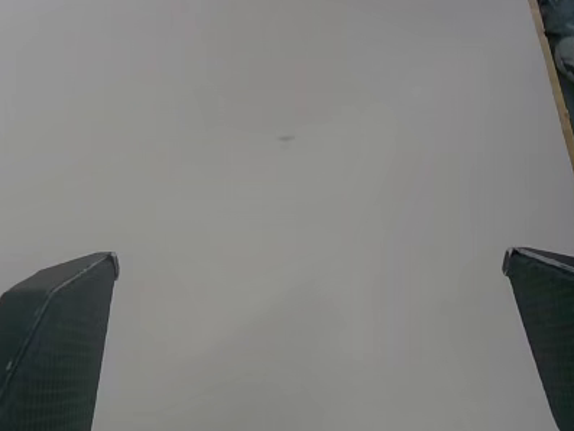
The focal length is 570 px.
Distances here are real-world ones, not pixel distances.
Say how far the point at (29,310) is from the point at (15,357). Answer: ~8 millimeters
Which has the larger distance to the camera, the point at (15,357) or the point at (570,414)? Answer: the point at (570,414)
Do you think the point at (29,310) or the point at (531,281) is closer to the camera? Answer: the point at (29,310)
